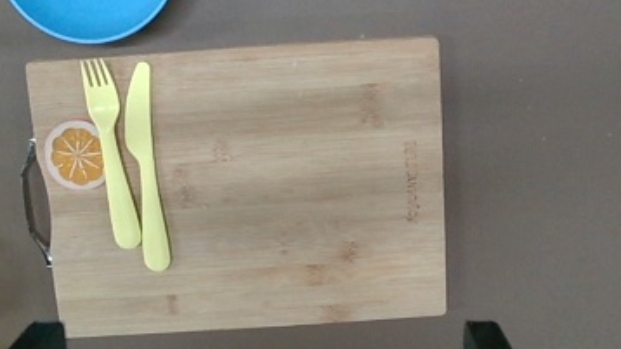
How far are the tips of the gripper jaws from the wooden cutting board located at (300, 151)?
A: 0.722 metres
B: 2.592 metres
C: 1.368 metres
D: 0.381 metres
D
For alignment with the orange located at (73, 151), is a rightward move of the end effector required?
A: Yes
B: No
B
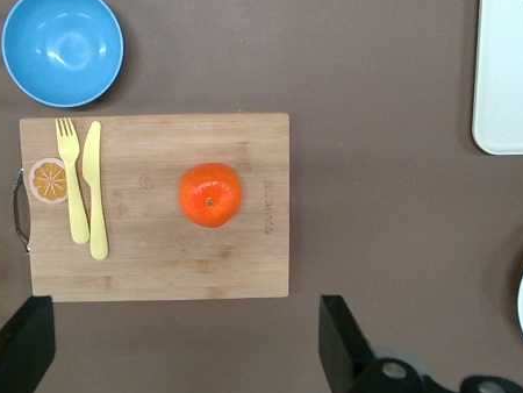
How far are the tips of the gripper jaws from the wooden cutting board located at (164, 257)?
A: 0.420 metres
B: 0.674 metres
A
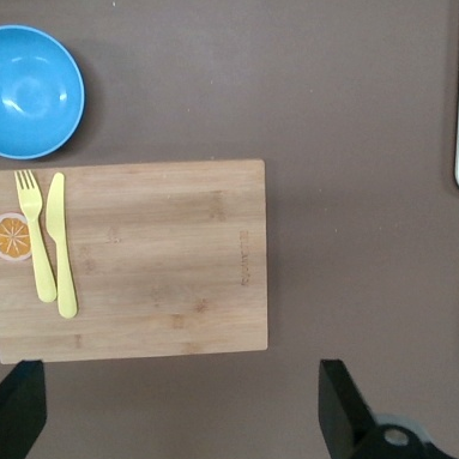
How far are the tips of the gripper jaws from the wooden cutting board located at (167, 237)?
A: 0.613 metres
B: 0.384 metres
B
